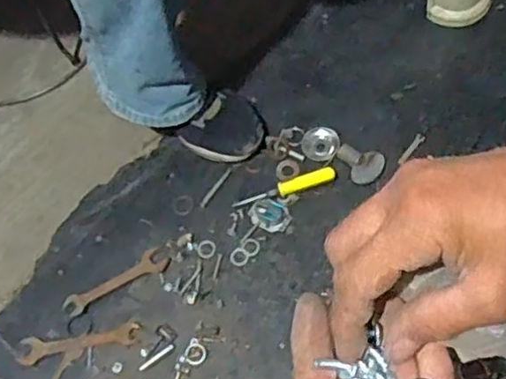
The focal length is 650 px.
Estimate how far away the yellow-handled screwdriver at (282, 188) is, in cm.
80.5
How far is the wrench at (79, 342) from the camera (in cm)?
73.7
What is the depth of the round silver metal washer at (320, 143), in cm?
84.2
